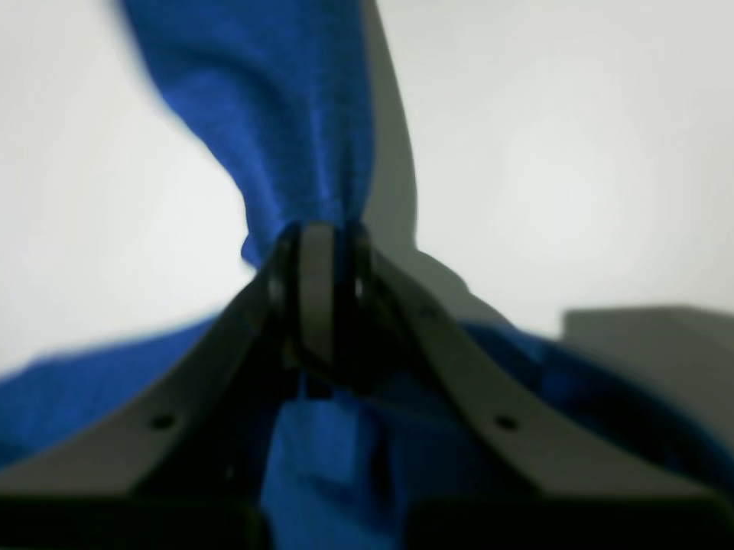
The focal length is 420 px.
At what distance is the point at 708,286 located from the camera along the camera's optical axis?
107 millimetres

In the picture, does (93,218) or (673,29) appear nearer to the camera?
(673,29)

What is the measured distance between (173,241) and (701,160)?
0.20m

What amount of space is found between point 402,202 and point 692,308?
86 mm

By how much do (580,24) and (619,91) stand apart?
0.074 feet

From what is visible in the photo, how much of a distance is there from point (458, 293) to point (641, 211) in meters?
0.06

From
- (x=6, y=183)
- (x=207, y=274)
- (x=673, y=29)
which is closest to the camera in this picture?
(x=673, y=29)

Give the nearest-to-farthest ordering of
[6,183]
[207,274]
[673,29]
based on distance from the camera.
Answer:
[673,29]
[207,274]
[6,183]

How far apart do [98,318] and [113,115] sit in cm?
11.4

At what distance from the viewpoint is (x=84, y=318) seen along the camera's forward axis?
24.6 centimetres

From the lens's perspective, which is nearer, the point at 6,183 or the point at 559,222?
the point at 559,222

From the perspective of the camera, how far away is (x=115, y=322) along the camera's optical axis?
9.08 inches

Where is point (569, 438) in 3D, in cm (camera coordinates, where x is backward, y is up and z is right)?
(-5.6, -2.2, 2.7)

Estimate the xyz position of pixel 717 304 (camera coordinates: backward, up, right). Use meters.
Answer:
(-0.107, -0.007, 0.088)

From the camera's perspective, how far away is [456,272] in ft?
0.45

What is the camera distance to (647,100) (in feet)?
0.37

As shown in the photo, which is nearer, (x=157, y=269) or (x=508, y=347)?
(x=508, y=347)

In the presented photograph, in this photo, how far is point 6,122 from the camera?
0.916 ft

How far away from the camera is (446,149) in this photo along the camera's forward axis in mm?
138

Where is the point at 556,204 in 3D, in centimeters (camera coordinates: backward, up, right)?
(-12.3, 2.1, 5.5)

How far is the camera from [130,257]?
0.732 ft

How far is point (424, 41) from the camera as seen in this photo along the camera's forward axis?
0.460ft

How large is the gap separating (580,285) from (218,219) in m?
0.15
